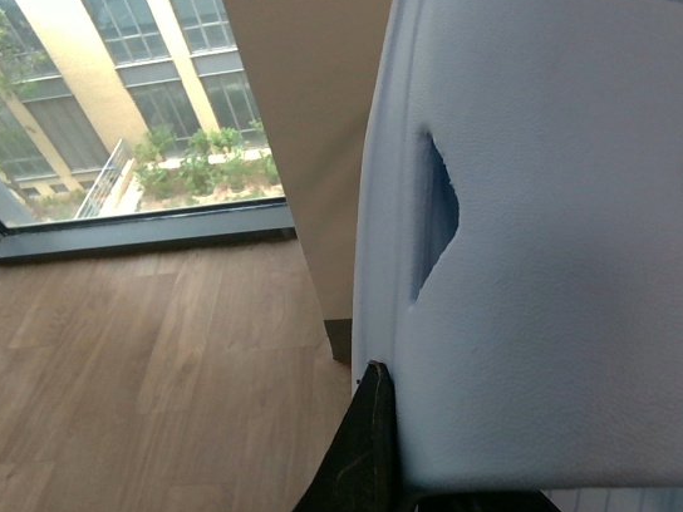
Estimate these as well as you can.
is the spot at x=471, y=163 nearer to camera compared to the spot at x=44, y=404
Yes.
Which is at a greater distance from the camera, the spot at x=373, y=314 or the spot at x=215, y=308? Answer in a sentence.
Of the two, the spot at x=373, y=314 and the spot at x=215, y=308, the farther is the spot at x=215, y=308.
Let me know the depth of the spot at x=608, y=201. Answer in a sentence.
By my estimate, the spot at x=608, y=201 is 6.9 cm from the camera.
